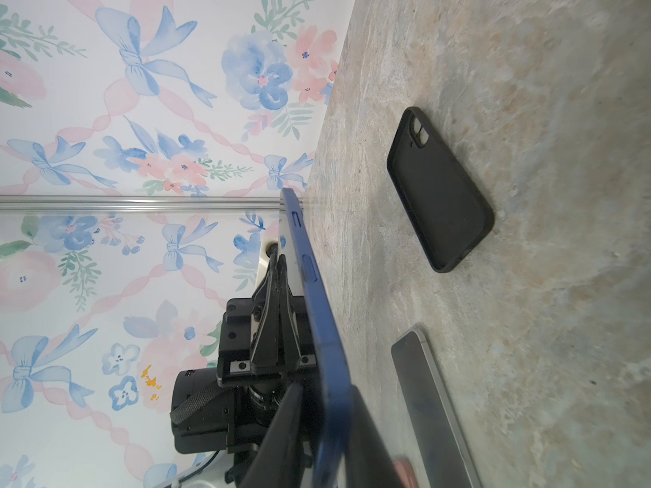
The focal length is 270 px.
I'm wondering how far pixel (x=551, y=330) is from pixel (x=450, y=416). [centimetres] Approximately 12.2 cm.
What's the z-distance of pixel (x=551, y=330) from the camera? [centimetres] Approximately 16.3 cm.
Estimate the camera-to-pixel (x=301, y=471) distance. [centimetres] Approximately 8.1 cm.
